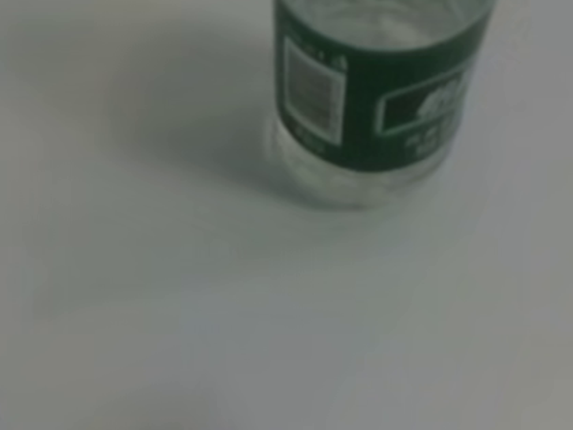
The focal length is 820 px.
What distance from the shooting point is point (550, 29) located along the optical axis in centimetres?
28.2

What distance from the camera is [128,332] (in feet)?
0.69

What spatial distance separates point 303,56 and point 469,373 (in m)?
0.09

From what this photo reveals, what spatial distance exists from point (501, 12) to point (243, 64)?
91mm

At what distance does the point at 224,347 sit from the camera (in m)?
0.21

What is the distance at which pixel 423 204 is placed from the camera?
23.9cm

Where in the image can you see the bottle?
[385, 62]

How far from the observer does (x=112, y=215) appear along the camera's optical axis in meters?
0.23

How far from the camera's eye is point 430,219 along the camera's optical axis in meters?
0.23

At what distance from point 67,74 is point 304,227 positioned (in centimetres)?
9.3

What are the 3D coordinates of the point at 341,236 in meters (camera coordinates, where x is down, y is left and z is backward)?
(0.006, -0.015, -0.231)

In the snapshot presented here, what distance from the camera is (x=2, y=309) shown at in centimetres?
21.2

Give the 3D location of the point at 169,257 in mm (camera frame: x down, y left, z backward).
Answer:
(12, 32, -224)

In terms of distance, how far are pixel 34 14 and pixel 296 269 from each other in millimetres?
131

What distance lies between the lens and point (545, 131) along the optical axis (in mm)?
256
